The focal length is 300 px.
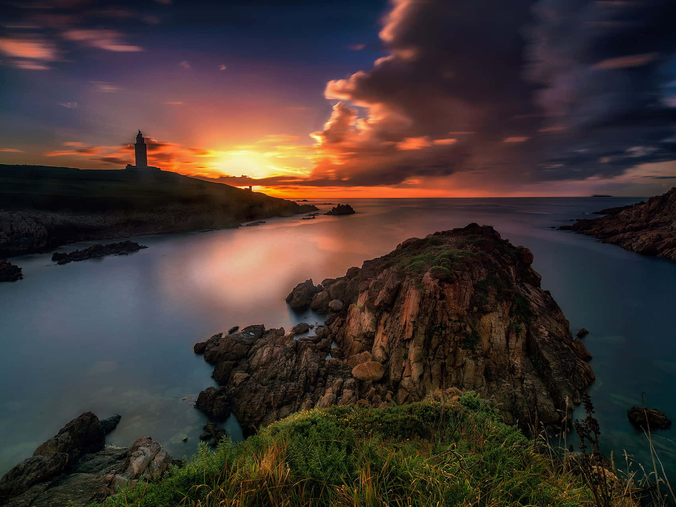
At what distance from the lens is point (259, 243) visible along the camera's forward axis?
5578 centimetres

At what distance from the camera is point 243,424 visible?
11.1 metres

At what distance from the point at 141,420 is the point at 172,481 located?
10.5 metres

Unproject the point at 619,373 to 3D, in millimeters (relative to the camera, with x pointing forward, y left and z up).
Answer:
(13561, -12260, -5265)

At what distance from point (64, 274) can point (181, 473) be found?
130 ft

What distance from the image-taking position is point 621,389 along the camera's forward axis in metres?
12.6

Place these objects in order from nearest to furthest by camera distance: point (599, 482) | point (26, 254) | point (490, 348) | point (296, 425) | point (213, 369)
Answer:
point (599, 482) < point (296, 425) < point (490, 348) < point (213, 369) < point (26, 254)

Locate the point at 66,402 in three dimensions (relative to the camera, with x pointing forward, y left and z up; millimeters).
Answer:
(12717, 11747, -6441)

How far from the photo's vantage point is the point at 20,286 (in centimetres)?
2752

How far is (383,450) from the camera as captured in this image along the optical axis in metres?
4.72

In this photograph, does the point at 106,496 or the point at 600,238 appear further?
the point at 600,238

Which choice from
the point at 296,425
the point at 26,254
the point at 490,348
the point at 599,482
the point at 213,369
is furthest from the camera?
the point at 26,254

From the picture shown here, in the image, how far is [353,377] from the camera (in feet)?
39.1

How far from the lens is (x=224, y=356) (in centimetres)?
1503

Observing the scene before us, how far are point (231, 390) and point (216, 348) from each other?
151 inches

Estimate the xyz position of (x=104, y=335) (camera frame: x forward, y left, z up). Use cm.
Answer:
(1895, 1503, -527)

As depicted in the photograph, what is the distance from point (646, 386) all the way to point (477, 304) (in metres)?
8.08

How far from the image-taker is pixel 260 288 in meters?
28.7

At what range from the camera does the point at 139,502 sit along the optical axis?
11.1 feet

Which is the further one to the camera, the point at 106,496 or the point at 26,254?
the point at 26,254

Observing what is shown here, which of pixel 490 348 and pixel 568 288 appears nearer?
pixel 490 348

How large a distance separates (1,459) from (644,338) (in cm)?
2883

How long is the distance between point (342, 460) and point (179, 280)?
32492 mm
